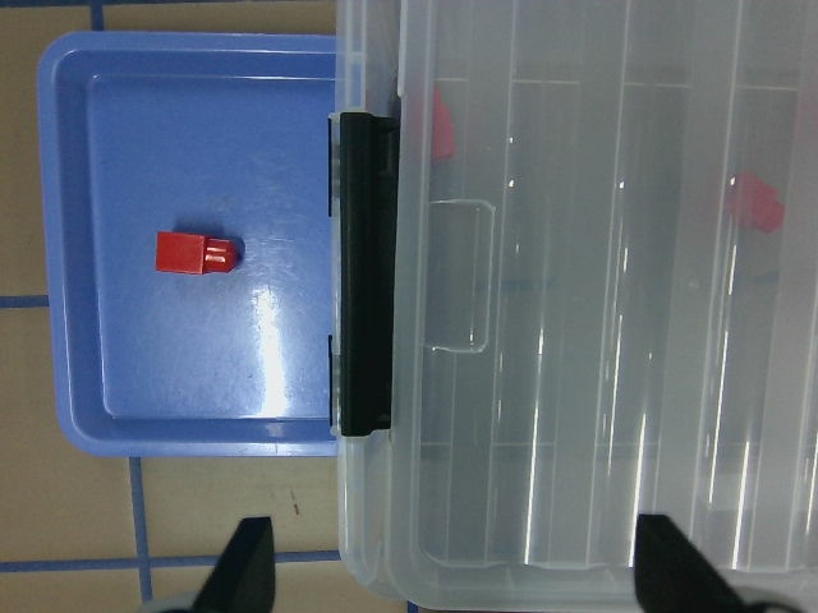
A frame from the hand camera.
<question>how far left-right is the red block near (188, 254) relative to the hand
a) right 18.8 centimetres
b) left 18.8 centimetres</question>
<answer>b) left 18.8 centimetres</answer>
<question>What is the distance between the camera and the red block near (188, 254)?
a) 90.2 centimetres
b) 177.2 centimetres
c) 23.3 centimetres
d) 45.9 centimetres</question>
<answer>d) 45.9 centimetres</answer>
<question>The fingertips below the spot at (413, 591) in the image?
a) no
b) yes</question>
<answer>a) no</answer>
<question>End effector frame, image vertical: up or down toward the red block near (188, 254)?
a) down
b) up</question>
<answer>b) up</answer>
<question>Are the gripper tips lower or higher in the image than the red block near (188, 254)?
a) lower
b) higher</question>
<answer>a) lower</answer>
